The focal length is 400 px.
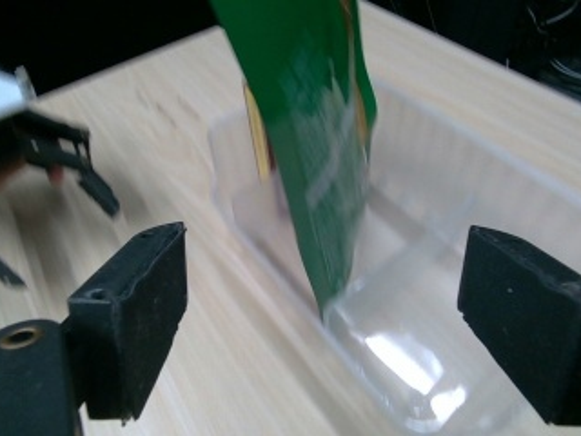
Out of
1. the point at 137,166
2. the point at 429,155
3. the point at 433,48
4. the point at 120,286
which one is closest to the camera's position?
the point at 120,286

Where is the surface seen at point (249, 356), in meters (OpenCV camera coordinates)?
(-0.028, 0.094, 0.265)

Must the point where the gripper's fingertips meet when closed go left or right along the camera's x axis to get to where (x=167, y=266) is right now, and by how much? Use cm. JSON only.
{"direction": "left", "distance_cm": 3.2}

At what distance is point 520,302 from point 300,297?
0.687 ft

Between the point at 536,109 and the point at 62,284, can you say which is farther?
the point at 536,109

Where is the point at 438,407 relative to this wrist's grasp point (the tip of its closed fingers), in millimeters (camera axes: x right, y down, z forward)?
(82, 108, 126)

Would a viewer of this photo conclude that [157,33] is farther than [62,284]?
Yes

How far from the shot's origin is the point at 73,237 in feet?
1.12

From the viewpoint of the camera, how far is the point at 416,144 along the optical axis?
0.29m

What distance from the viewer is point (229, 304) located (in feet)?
0.95

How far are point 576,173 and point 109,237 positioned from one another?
407mm

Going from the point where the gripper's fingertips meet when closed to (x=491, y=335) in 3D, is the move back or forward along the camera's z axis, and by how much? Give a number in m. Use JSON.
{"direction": "back", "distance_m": 0.025}

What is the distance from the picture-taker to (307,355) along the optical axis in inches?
10.36

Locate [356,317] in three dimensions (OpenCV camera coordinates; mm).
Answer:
(46, 69, 276)

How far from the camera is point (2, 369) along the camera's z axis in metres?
0.05

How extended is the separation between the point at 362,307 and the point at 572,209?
13.8 centimetres

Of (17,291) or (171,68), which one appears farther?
(171,68)

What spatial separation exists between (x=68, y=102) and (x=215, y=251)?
11.87 inches

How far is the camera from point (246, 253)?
1.038 ft

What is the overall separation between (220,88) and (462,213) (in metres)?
0.31

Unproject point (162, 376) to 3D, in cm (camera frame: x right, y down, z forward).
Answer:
(-8.5, 10.6, 26.1)

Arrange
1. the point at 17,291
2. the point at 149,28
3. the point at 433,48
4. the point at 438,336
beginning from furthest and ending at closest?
the point at 149,28
the point at 433,48
the point at 17,291
the point at 438,336

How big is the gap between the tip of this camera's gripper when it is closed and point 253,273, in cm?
19.8

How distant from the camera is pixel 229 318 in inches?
11.13

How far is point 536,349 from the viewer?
7.4 cm

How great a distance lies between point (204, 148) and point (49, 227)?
159 millimetres

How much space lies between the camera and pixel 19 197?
378 mm
